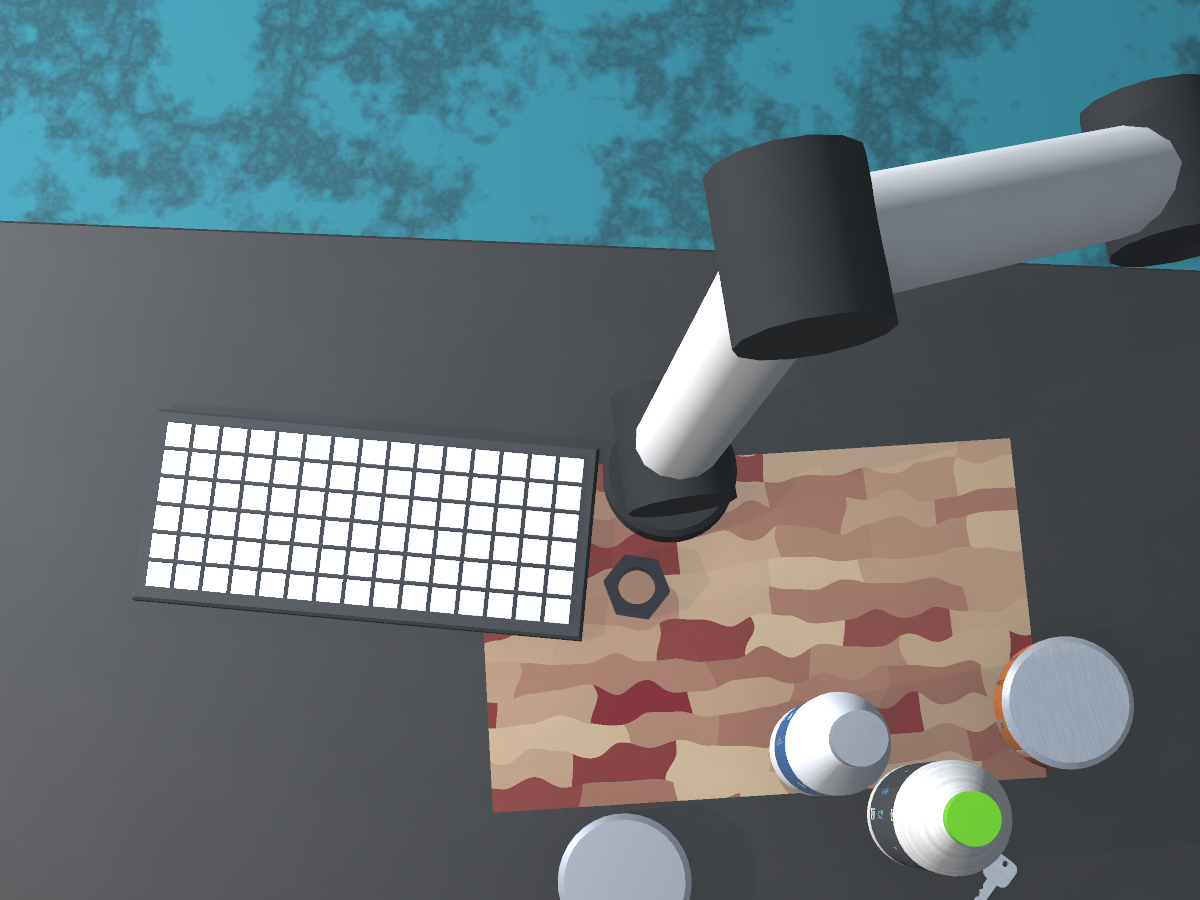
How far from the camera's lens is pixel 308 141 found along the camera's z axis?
2.171m

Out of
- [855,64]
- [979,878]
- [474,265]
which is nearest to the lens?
[979,878]

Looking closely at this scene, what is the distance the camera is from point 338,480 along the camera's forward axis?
1221 millimetres

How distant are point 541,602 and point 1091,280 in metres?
0.440

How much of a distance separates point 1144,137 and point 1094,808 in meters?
0.517

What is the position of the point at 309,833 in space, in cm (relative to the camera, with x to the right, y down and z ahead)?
(-19.1, 25.2, 119.5)

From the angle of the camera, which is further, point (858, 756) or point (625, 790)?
point (625, 790)

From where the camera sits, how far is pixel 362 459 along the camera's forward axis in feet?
4.013

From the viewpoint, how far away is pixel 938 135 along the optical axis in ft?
7.099

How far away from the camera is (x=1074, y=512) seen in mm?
1229

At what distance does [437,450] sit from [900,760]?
36.9 centimetres

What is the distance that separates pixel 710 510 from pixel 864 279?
0.497 m

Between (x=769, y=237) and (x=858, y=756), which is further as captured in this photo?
(x=858, y=756)

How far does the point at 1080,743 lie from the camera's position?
3.821 feet

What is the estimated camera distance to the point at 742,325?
0.720 meters

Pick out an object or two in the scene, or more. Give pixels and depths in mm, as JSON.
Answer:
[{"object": "nut", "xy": [642, 566], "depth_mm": 1204}, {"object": "can", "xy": [1063, 703], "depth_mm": 1170}]

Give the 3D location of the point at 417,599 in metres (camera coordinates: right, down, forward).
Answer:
(-0.121, 0.099, 1.205)

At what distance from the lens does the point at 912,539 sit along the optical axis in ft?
4.022
